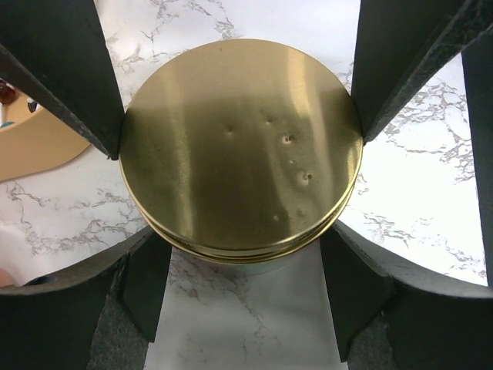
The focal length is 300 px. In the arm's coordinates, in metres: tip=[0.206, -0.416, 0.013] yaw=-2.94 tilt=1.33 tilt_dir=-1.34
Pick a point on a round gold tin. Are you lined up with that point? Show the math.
Round gold tin: at (242, 146)
Spot straight below the gripper: (247, 223)
Error right in the image ≈ 0.005 m
Error up in the image ≈ 0.005 m
Image right, in the arm's axes = (cos(yaw), sin(yaw)) = (cos(-2.94), sin(-2.94)) = (-0.980, -0.200)
Image up, in the arm's axes = (-sin(yaw), cos(yaw)) = (0.200, -0.980)
Move = error right × image right + error up × image up = 0.005 × (-0.980, -0.200) + 0.005 × (0.200, -0.980) = (-0.004, -0.006) m
New position = tip + move = (0.206, -0.416) + (-0.004, -0.006) = (0.202, -0.422) m
Length of the move = √((-0.004)² + (-0.006)²) = 0.007 m
Lined up (within 0.02 m)? 0.007 < 0.02, so yes
